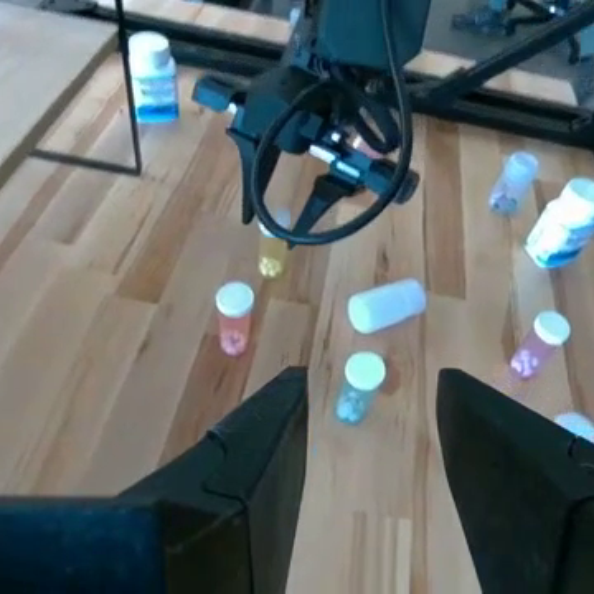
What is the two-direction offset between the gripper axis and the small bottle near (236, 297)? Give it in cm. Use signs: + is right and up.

(-7.9, -7.1)

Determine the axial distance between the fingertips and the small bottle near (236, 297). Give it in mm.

260

